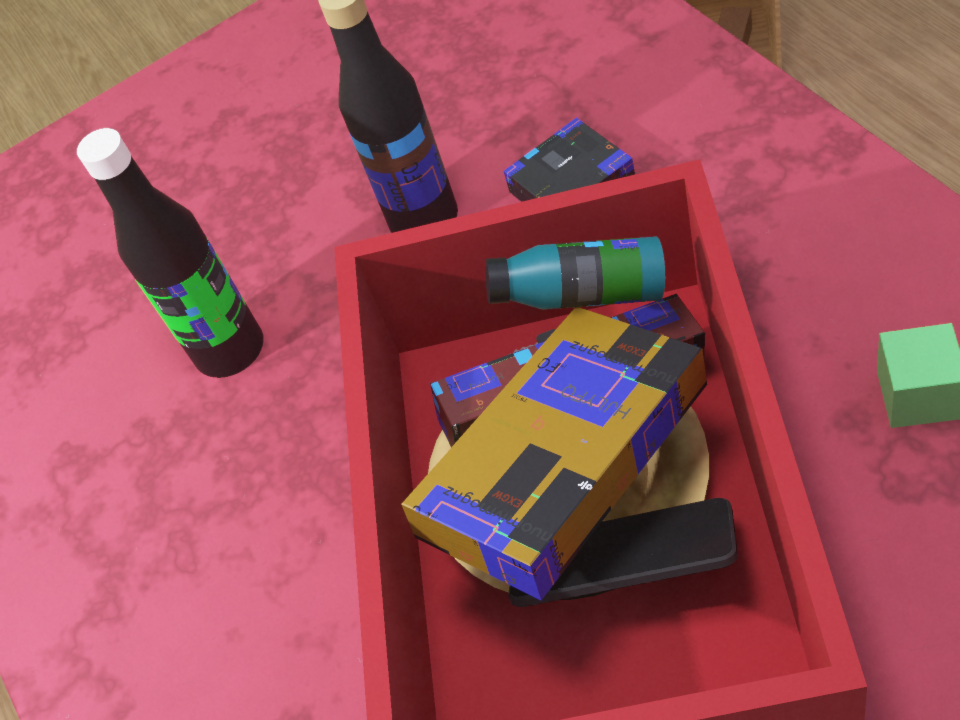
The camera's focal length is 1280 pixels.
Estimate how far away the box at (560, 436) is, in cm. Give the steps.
Actual size ~ 19.1 cm
Endpoints: (464, 561), (643, 329)
Apparent size = sqrt((643 - 464)**2 + (561 - 329)**2) = 293 px
Depth = focal length * actual size / apparent size = 1280 * 19.1 / 293 = 83.4 cm
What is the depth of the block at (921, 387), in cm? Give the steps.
Actual size ~ 6.3 cm
Endpoints: (914, 328), (926, 423)
Apparent size = sqrt((926 - 914)**2 + (423 - 328)**2) = 96 px
Depth = focal length * actual size / apparent size = 1280 * 6.3 / 96 = 84.0 cm
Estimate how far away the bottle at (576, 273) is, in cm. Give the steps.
Actual size ~ 11.5 cm
Endpoints: (486, 281), (664, 267)
Apparent size = sqrt((664 - 486)**2 + (281 - 267)**2) = 179 px
Depth = focal length * actual size / apparent size = 1280 * 11.5 / 179 = 82.2 cm
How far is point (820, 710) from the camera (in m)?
0.66
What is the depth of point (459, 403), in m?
0.85
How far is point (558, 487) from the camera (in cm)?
74.2
